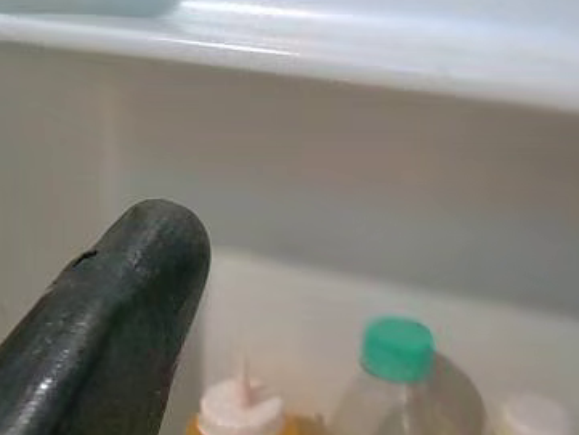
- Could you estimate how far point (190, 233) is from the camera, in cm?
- 9.7 cm
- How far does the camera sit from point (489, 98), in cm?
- 17.3 cm
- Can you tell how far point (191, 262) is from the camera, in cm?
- 9.6 cm
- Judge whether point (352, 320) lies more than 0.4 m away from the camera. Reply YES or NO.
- NO
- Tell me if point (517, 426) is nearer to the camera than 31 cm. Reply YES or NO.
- YES
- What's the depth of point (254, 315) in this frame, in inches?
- 12.2 in
